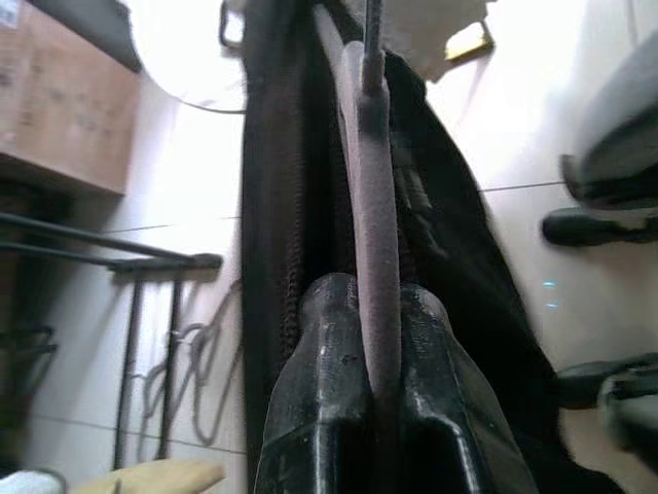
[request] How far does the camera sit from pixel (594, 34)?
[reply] 77.6 cm.
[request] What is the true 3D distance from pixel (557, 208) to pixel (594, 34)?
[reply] 34.0 cm.
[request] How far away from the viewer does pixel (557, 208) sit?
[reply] 75.2 cm.
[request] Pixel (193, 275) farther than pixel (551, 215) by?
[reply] 28.5 cm.
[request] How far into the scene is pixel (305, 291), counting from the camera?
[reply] 8.9 cm.
